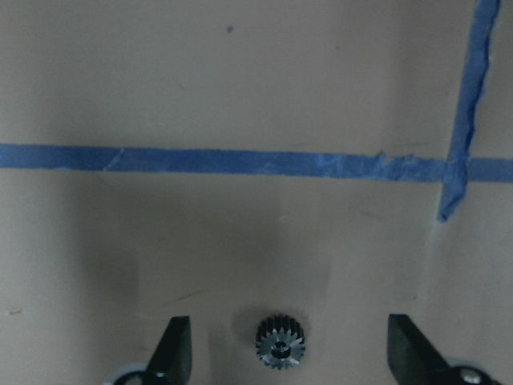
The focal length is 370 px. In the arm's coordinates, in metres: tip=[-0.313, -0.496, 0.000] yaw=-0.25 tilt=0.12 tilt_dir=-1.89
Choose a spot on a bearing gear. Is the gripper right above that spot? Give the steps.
Bearing gear: at (280, 344)
Spot straight below the gripper: (286, 316)
Error right in the image ≈ -0.003 m
Error up in the image ≈ -0.012 m
Image right, in the arm's axes = (cos(yaw), sin(yaw)) = (cos(-0.25), sin(-0.25)) = (0.969, -0.247)
Image up, in the arm's axes = (-sin(yaw), cos(yaw)) = (0.247, 0.969)
Move = error right × image right + error up × image up = -0.003 × (0.969, -0.247) + (-0.012) × (0.247, 0.969) = (-0.006, -0.011) m
Target = tip + move = (-0.313, -0.496) + (-0.006, -0.011) = (-0.319, -0.507) m
Length of the move = √((-0.006)² + (-0.011)²) = 0.013 m
Lined up (within 0.02 m)? 0.013 < 0.02, so yes
